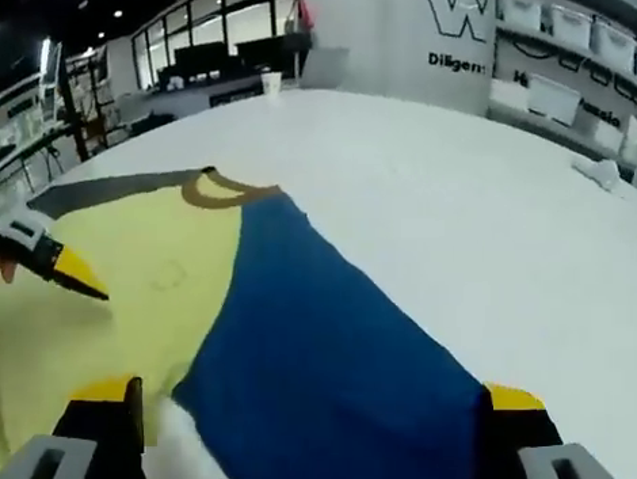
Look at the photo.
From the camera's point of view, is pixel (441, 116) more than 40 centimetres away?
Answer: yes
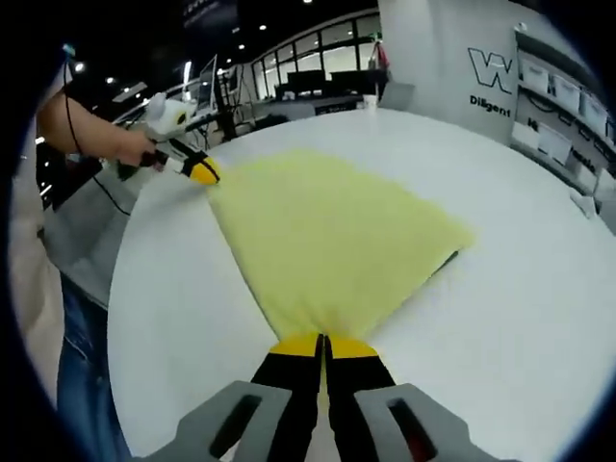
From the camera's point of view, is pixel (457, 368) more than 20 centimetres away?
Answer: no
